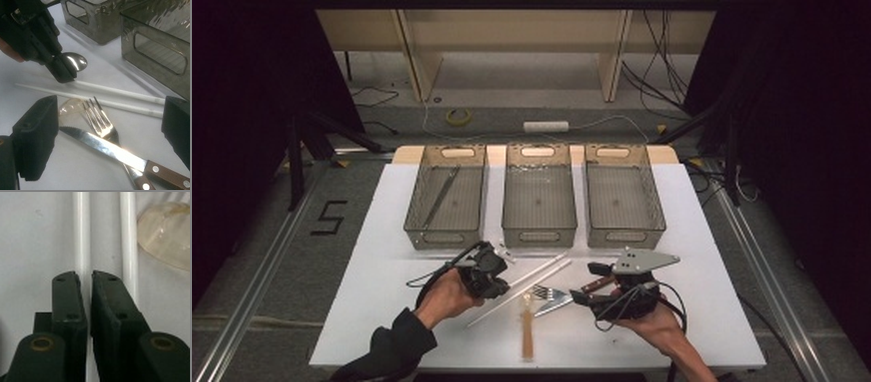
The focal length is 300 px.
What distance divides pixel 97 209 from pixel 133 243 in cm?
2.1

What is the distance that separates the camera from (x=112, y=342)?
7.6cm

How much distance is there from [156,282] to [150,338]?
58 millimetres

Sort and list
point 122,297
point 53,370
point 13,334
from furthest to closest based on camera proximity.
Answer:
point 13,334, point 122,297, point 53,370

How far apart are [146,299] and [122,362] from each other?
0.178 feet

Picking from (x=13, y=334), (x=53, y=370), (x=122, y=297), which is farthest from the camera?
(x=13, y=334)

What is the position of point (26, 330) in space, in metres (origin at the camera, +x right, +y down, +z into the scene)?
(-0.028, 0.018, 0.117)

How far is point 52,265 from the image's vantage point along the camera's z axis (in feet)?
0.40

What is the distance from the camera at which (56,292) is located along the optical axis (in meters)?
0.09

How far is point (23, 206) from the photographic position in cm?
12.2

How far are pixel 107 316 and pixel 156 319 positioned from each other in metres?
0.05

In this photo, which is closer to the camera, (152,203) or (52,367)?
(52,367)

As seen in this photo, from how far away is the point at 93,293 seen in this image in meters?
0.10

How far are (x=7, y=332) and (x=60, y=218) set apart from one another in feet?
0.17

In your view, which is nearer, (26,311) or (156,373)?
(156,373)

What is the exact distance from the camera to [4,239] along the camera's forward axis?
0.12 m

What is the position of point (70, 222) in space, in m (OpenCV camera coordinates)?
(-0.011, -0.027, 0.124)

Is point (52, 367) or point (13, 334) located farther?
point (13, 334)

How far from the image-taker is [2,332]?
4.56 inches

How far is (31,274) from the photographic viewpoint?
0.12m

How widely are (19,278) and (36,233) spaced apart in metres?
0.02

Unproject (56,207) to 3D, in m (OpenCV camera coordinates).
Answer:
(-0.016, -0.034, 0.124)

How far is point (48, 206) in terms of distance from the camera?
123mm
